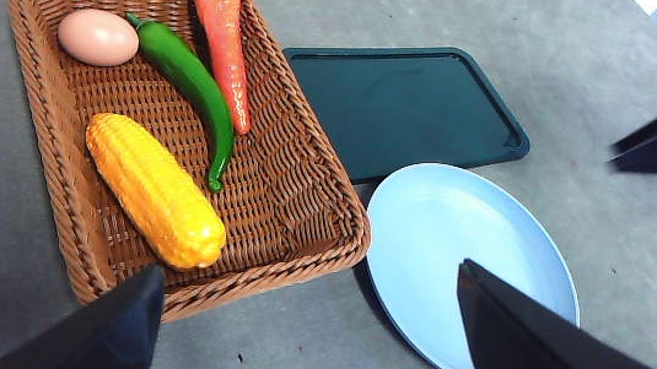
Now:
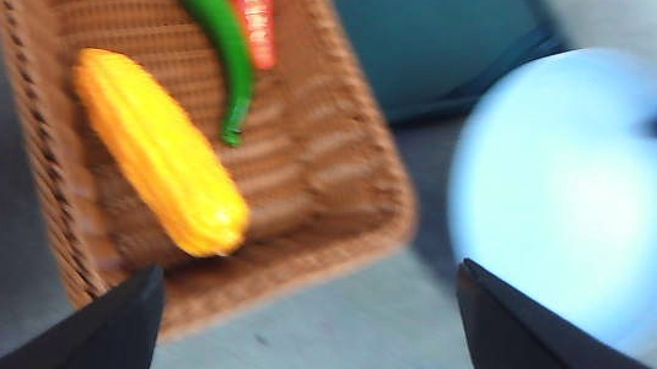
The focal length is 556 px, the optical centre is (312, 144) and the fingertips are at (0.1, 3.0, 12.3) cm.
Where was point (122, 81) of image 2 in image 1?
[123, 131]
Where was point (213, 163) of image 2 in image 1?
[198, 194]
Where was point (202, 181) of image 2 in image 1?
[189, 205]
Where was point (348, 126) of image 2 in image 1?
[312, 170]
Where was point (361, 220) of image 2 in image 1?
[325, 244]
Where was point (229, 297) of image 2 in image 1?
[210, 294]
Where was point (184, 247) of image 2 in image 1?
[173, 261]
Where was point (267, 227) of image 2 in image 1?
[246, 260]
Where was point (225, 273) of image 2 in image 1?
[209, 282]
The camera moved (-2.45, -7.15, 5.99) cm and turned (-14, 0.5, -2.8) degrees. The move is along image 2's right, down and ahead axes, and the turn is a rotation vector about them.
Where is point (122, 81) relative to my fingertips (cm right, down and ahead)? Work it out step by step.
In image 1: (123, 131)
Lens distortion: small
Corrected for the turn = (123, 131) rotated by (14, -0.5, 2.8) degrees = (114, -19)
Parallax in y = -19 - 81 = -100 px
Pixels from centre = -19 - 144 = -163 px
Depth = (focal length * move down - pixels from centre * move ahead) / parallax = (556 * (-7.15) - (-163) * 5.99) / (-100) = (-3975.4 - (-976.37)) / (-100) = -2999.03 / (-100) = 30.0 cm
Right of the camera = (x - centre x) * depth / focal length = (122 - 312) * 30.0 / 556 = -10.3 cm
Down from the camera = (y - centre y) * depth / focal length = (81 - 144) * 30.0 / 556 = -3.4 cm
From the fingertips = (right, down, depth) - fingertips = (-10.3, -3.4, 30.0) - (0.1, 3.0, 12.3) = (-10.4, -6.4, 17.7) cm
If I closed now, would that point be between the fingertips? no
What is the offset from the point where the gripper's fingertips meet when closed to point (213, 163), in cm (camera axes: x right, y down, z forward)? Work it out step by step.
In image 1: (198, 194)
Lens distortion: small
Corrected for the turn = (198, 194) rotated by (14, -0.5, 2.8) degrees = (193, 51)
Parallax in y = 51 - 163 = -112 px
Pixels from centre = 51 - 144 = -93 px
Depth = (focal length * move down - pixels from centre * move ahead) / parallax = (556 * (-7.15) - (-93) * 5.99) / (-112) = (-3975.4 - (-557.07)) / (-112) = -3418.33 / (-112) = 30.5 cm
Right of the camera = (x - centre x) * depth / focal length = (213 - 312) * 30.5 / 556 = -5.4 cm
Down from the camera = (y - centre y) * depth / focal length = (163 - 144) * 30.5 / 556 = 1.0 cm
From the fingertips = (right, down, depth) - fingertips = (-5.4, 1.0, 30.5) - (0.1, 3.0, 12.3) = (-5.5, -2.0, 18.2) cm
If I closed now, would that point be between the fingertips? no
